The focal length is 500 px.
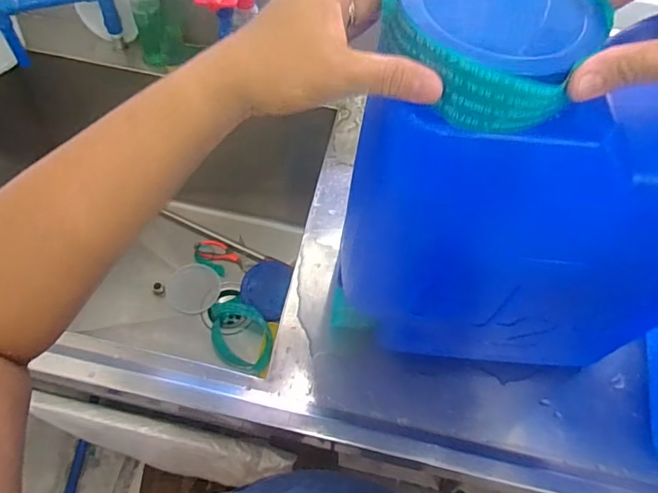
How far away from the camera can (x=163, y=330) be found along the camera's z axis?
38.16 inches

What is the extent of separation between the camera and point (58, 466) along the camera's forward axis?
117.9 centimetres

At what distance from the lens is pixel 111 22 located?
31.39 inches

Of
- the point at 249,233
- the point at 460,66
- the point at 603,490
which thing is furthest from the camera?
the point at 249,233

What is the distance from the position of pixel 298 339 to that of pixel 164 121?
386 millimetres

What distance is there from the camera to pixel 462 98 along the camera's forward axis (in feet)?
0.897

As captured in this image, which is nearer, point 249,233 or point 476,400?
point 476,400

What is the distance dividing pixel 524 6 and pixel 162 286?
35.02 inches

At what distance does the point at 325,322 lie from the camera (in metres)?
0.626

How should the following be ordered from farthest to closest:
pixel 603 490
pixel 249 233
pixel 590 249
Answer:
pixel 249 233 → pixel 603 490 → pixel 590 249

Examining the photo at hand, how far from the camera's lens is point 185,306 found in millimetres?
1014

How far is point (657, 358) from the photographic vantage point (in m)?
0.575

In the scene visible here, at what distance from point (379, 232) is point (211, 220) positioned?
2.524 feet

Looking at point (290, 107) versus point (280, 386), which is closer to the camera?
point (290, 107)

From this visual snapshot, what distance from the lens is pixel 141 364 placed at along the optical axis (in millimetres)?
587

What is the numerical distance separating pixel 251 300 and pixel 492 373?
1.787 feet

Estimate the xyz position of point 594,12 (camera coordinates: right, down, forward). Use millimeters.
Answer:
(152, -135, 292)

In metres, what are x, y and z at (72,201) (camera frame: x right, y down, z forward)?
(-0.138, -0.024, 0.260)

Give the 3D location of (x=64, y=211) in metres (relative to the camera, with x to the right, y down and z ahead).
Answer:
(-0.141, -0.019, 0.259)

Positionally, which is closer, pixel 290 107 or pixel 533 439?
pixel 290 107

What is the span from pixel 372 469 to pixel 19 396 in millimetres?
1278

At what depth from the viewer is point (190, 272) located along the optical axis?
3.416 ft

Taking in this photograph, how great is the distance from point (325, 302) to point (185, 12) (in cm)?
53.4
